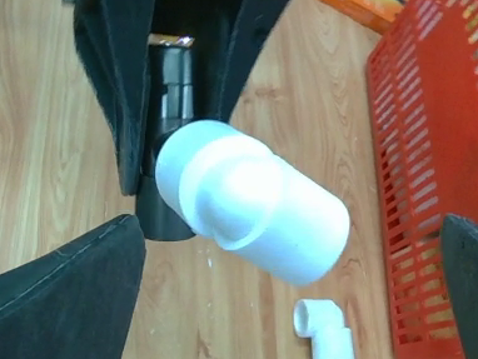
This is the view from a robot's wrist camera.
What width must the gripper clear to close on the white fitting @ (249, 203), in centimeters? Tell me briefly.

Best guess: 3.3 centimeters.

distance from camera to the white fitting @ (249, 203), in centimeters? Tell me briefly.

Around 15.5 centimeters.

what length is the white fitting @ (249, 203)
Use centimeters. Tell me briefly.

Roughly 7.0 centimeters.

